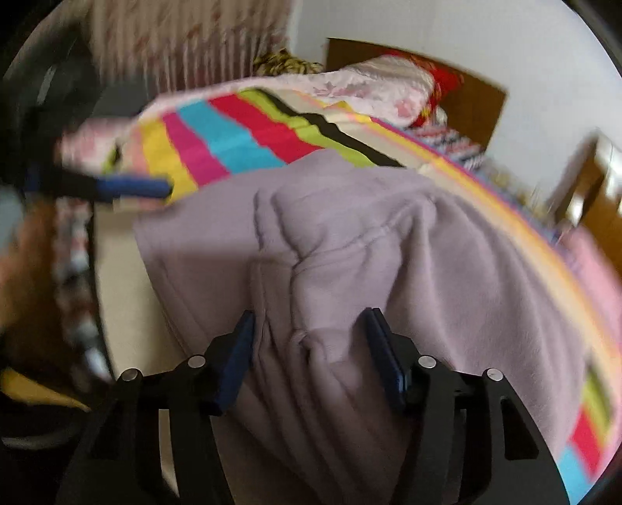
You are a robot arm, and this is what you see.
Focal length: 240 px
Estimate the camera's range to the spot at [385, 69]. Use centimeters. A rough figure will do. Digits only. 99
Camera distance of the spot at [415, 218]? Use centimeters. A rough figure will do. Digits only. 15
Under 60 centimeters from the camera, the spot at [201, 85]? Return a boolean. False
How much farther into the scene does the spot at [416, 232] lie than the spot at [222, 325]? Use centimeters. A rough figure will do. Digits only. 3
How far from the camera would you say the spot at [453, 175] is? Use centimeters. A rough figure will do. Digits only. 33
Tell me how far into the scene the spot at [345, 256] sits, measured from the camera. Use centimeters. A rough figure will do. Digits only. 13
